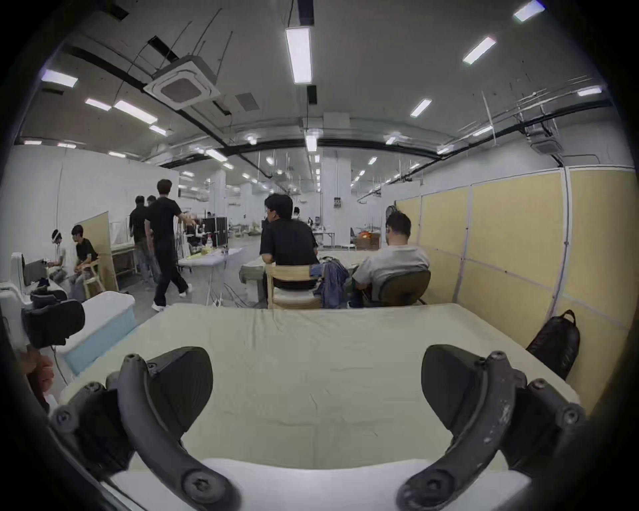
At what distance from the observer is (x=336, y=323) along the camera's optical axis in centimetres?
94.0

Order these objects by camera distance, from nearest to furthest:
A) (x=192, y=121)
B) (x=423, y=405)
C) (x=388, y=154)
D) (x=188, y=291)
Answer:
(x=423, y=405) → (x=188, y=291) → (x=192, y=121) → (x=388, y=154)

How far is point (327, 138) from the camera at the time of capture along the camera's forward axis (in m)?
5.44

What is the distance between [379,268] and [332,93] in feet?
20.53

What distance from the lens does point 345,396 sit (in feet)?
1.58

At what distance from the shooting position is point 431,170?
22.942 ft

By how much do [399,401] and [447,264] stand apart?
1.65m

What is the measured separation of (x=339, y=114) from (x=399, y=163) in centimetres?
329.3

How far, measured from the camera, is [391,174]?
7.24m

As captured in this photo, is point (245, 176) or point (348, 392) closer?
point (348, 392)

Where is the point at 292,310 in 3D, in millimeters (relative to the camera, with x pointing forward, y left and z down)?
(1077, 163, 321)

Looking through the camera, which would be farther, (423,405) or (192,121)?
(192,121)

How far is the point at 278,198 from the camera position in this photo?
1.41 m

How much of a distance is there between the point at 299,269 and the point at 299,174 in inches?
271.97

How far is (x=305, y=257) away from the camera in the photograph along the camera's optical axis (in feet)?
4.38

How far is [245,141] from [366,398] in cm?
744.6

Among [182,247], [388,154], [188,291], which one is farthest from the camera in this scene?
[388,154]

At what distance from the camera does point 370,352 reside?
69.4cm

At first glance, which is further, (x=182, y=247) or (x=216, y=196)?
(x=216, y=196)

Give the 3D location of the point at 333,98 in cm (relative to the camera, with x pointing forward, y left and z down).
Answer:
(484.6, -44.3, -522.4)

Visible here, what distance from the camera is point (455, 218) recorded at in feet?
5.00

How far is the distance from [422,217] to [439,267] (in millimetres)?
768

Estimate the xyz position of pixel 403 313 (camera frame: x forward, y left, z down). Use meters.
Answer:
(1.008, -0.491, 0.335)
